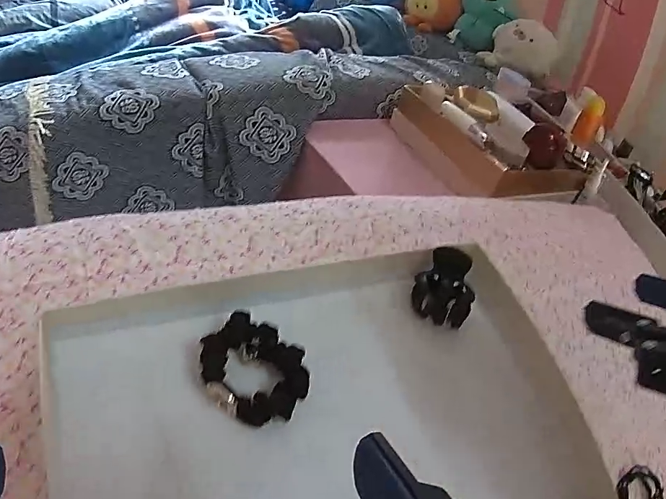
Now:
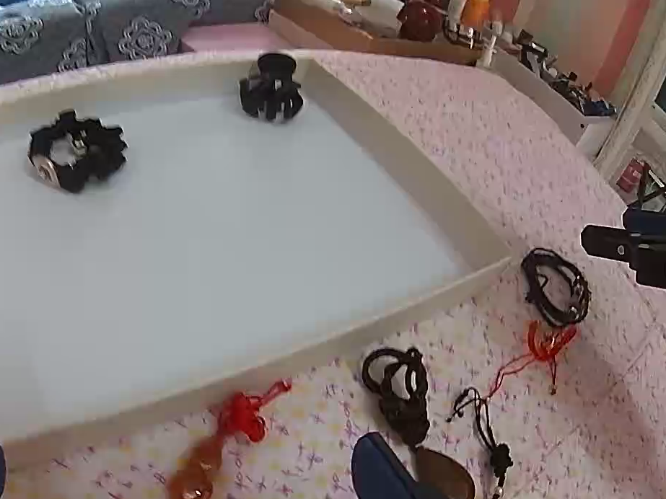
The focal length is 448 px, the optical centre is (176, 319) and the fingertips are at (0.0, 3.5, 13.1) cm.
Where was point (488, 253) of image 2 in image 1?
out of view
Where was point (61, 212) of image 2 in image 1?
[235, 447]
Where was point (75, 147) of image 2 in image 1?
[248, 360]
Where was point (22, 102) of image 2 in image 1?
[187, 289]
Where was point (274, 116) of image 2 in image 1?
[442, 320]
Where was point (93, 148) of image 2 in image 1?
[271, 371]
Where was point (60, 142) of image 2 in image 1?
[234, 354]
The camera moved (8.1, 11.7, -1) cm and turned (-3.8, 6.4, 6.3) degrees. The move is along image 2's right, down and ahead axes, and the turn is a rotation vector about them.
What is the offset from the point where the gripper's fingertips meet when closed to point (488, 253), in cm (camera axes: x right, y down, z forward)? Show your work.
In image 1: out of view, so can't triangulate
Depth by eye ≈ 22.2 cm
Right of the camera ≈ 18.9 cm
Down from the camera ≈ -4.0 cm
Offset = (right, down, depth) - fingertips = (18.9, -4.0, 22.2) - (0.0, 3.5, 13.1) = (18.9, -7.5, 9.1) cm
Between the fingers? no
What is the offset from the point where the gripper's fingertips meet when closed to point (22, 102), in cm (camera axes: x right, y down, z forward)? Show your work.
In image 1: (187, 289)
Lens distortion: too large to triangulate
Depth by eye ≈ 27.4 cm
Right of the camera ≈ -10.8 cm
Down from the camera ≈ -15.2 cm
Offset = (right, down, depth) - fingertips = (-10.8, -15.2, 27.4) - (0.0, 3.5, 13.1) = (-10.8, -18.7, 14.3) cm
Between the fingers? no
